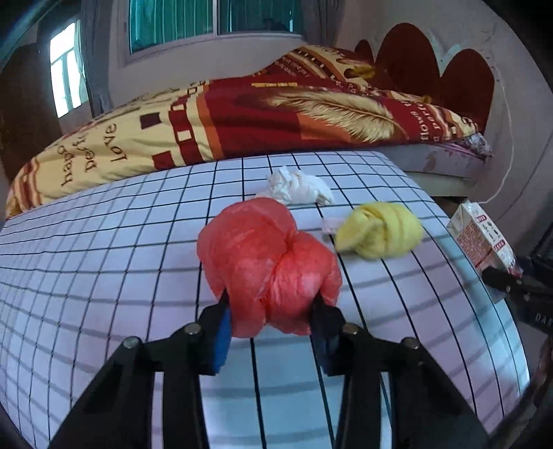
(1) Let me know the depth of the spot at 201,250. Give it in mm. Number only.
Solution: 124
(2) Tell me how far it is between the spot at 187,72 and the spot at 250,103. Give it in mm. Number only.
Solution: 1540
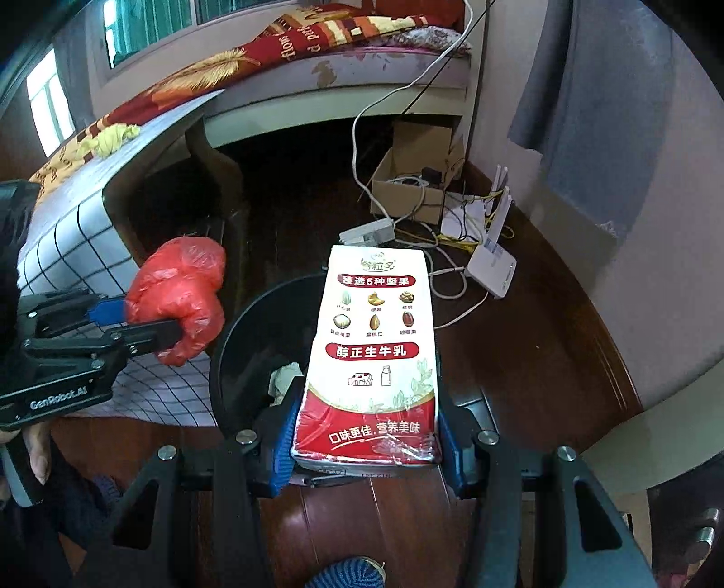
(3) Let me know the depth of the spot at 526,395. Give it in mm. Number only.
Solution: 469
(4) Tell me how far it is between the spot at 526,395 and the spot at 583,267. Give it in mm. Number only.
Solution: 333
